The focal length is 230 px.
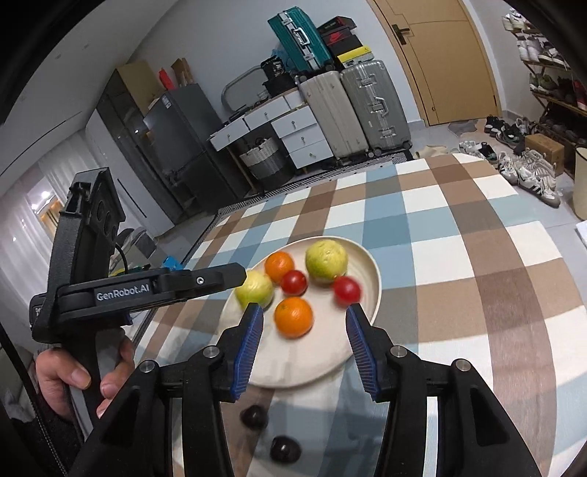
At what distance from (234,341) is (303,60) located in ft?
5.96

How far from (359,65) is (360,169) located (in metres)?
0.80

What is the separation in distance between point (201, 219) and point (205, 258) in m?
2.30

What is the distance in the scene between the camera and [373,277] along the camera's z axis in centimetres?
22.0

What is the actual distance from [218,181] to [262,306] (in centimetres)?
212.4

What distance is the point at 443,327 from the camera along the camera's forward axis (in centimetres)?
16.3

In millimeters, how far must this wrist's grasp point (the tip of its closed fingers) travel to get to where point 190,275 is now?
85

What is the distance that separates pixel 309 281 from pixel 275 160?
5.952ft

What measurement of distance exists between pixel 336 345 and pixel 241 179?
2.28 meters

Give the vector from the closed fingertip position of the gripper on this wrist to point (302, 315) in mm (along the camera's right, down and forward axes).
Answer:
(-3, 22, 82)

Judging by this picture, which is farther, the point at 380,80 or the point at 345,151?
the point at 345,151

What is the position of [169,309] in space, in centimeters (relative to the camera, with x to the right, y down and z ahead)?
(-28.1, 11.5, 39.9)

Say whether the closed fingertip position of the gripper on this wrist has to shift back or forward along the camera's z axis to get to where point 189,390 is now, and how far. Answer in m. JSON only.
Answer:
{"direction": "back", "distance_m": 0.073}

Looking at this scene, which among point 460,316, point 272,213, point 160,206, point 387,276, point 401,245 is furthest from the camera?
point 160,206

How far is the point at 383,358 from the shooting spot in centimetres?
7.8

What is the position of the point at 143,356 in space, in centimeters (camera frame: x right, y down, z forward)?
(-31.0, 19.6, 32.1)

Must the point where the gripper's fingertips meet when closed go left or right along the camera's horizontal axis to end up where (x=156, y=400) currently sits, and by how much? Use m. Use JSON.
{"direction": "left", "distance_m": 0.051}

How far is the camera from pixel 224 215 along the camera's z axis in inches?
83.84

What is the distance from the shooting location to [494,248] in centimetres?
18.2

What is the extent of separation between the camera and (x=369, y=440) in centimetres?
12.2

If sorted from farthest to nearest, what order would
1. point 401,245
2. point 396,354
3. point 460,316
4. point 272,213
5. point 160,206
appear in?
point 160,206
point 272,213
point 401,245
point 460,316
point 396,354

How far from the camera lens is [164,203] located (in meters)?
2.60

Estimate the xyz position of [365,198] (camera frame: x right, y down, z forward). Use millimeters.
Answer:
(104, -95, 368)

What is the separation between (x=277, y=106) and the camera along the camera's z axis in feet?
4.84

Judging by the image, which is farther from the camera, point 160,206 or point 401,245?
point 160,206

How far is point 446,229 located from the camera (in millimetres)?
238

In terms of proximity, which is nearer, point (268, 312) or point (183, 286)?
point (183, 286)
